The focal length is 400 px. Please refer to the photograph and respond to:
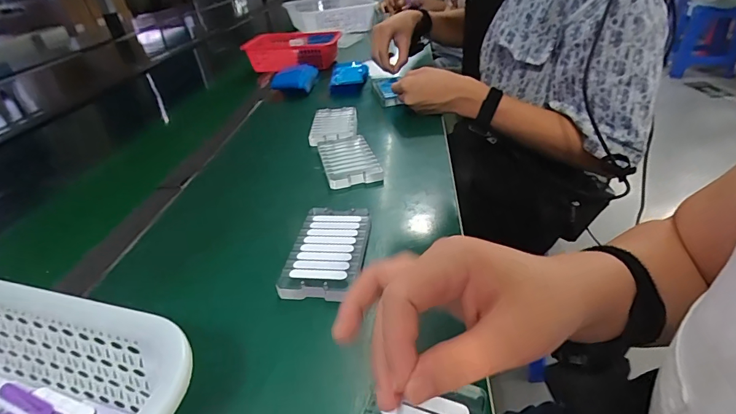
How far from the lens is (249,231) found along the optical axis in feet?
1.402

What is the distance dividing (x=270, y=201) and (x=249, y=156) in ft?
0.380

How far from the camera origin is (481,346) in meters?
0.187

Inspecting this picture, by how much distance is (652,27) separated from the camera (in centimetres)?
46.6

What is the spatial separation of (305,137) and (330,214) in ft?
0.720

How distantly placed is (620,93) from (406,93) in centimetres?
28.4

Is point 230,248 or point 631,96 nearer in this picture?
point 230,248

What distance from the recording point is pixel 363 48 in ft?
3.985

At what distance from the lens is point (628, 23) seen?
18.25 inches

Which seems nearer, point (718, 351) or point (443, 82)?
point (718, 351)

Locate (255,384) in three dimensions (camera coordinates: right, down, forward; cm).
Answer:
(-8.1, 12.7, 28.6)

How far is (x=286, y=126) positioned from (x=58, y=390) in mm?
447

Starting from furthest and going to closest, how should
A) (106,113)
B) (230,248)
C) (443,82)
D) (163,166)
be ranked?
(163,166) > (106,113) > (443,82) > (230,248)

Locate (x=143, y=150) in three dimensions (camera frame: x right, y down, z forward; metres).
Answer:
(-0.694, -0.176, 1.232)

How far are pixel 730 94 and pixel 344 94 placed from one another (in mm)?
2426

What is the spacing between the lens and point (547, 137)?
57.5cm

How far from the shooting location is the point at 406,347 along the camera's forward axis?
186mm

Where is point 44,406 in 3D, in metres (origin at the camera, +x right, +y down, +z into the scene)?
(-0.210, 0.129, 0.259)

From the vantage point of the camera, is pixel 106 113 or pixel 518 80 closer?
pixel 518 80

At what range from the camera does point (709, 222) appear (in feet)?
0.843

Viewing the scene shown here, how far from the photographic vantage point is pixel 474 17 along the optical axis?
2.948 ft

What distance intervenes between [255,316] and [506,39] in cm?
51.7

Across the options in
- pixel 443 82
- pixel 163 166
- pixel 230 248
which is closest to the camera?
pixel 230 248
